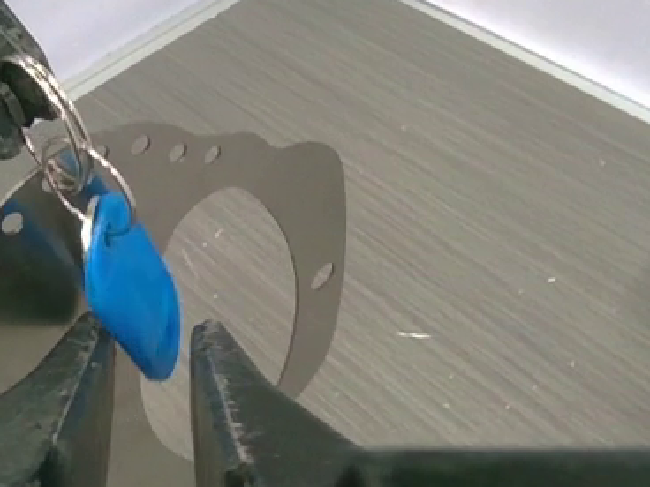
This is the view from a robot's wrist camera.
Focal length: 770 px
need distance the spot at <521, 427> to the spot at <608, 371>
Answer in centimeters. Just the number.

8.3

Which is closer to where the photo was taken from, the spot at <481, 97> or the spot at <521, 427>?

spot at <521, 427>

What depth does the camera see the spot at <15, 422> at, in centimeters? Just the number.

8.6

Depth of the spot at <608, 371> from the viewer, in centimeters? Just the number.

61.0

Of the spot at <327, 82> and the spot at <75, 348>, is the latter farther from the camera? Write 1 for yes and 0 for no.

0

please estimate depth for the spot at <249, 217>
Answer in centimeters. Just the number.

68.4

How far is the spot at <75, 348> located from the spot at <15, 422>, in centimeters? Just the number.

3.2

